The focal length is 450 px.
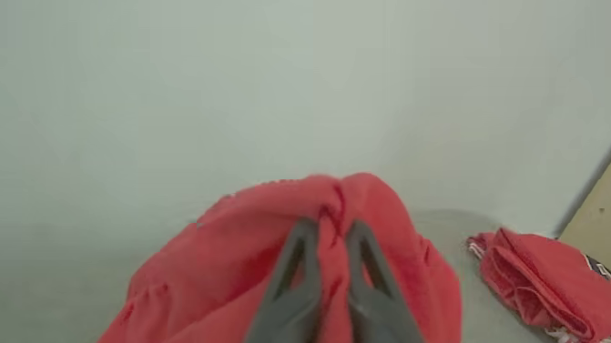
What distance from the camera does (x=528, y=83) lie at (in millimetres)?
717

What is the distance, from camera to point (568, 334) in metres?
0.362

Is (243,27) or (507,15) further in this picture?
(507,15)

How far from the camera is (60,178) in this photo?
42.6 centimetres

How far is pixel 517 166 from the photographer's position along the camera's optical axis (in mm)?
839

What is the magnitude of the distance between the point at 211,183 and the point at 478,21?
40.9 centimetres

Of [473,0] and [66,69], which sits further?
[473,0]

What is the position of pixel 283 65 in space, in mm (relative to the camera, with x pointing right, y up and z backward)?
(-24, 114, -483)

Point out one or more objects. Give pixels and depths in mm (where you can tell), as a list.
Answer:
- jersey (576, 302): 368 mm
- cloth (406, 252)

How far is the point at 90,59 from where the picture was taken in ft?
1.264

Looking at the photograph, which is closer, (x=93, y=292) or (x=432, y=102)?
(x=93, y=292)

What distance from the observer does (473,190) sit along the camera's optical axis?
31.67 inches

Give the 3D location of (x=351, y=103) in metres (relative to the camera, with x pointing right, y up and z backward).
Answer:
(0.057, 0.085, -0.557)

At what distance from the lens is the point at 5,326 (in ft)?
0.713

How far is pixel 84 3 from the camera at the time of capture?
0.361m

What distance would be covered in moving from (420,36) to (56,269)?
1.548 feet

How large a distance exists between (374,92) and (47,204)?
390 millimetres

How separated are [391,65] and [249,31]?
7.83 inches
